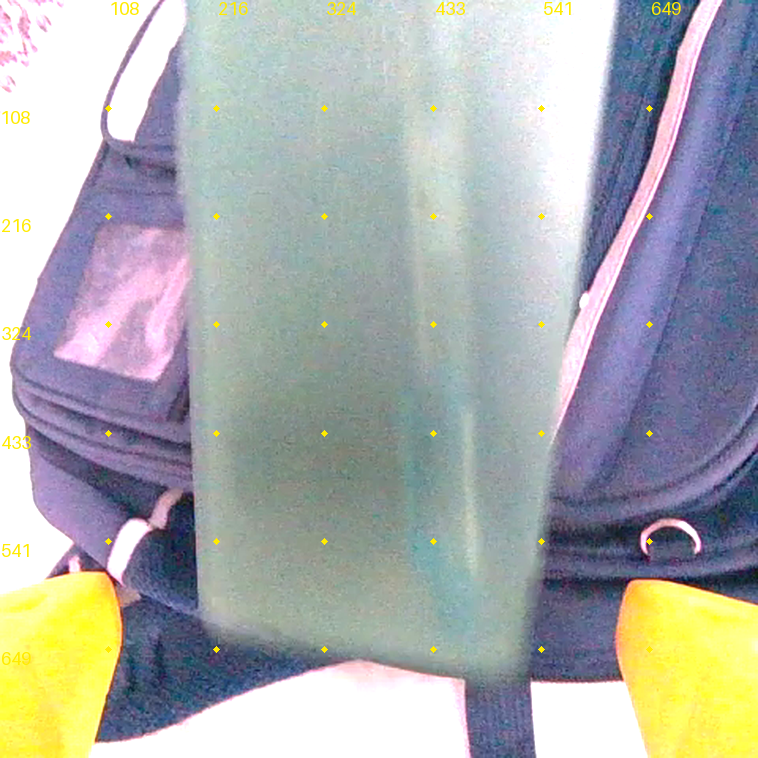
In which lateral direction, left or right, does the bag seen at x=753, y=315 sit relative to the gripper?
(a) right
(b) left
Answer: a
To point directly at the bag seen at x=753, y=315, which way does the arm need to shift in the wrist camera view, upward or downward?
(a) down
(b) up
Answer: b
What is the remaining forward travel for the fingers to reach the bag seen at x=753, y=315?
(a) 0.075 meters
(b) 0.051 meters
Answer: a
